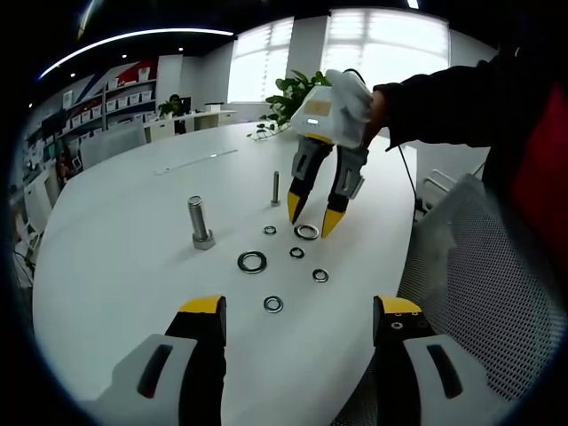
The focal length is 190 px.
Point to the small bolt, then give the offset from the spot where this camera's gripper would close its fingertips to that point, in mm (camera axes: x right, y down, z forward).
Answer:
[276, 188], offset (-33, -104, 195)

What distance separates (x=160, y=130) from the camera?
1970mm

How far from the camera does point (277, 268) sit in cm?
21.2

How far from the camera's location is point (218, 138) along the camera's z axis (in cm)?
78.6

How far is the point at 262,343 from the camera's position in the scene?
5.36 inches

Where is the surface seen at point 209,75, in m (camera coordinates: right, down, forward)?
(-2.282, -3.745, 3.572)

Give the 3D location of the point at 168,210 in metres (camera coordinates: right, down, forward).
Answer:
(-0.224, -0.009, 0.278)

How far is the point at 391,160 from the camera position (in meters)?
0.79

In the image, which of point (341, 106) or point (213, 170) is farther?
point (213, 170)

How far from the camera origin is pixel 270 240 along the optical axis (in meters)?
0.25

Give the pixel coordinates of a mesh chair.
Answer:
[479,294]

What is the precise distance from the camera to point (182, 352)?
47mm

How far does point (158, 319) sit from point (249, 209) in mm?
221

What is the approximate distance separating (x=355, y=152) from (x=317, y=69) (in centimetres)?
284.0

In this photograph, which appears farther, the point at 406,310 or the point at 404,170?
the point at 404,170

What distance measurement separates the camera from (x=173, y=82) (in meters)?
3.31

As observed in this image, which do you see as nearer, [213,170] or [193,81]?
[213,170]

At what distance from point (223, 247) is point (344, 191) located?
0.556 ft

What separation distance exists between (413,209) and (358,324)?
1.113 ft

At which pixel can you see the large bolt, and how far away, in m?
(201, 223), 0.207 m
